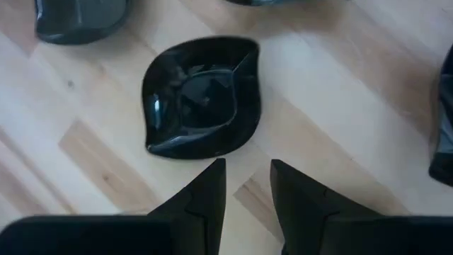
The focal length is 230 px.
For a two-finger grasp, how wide is the glossy black square dish located at (200, 93)? Measure in meters. Roughly is fine.
Answer: Roughly 0.09 m.
From the camera, how far is the glossy black square dish located at (200, 93)? Measure in meters. Roughly is fine.
Answer: Roughly 0.17 m.
